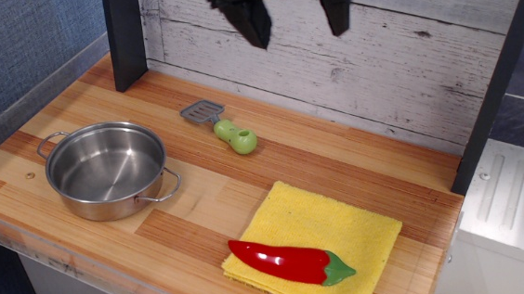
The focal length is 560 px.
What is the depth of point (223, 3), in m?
0.353
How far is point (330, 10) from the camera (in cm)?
34.3
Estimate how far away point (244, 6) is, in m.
0.355
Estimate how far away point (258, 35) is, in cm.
37.8
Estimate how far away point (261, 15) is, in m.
0.384
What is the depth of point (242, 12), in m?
0.356
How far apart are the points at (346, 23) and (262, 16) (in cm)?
6.1
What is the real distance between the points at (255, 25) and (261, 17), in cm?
1.5
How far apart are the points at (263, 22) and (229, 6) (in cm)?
4.1
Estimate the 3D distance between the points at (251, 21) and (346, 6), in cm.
6.2
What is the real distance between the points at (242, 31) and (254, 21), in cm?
1.0
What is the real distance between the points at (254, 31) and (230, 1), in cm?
3.1
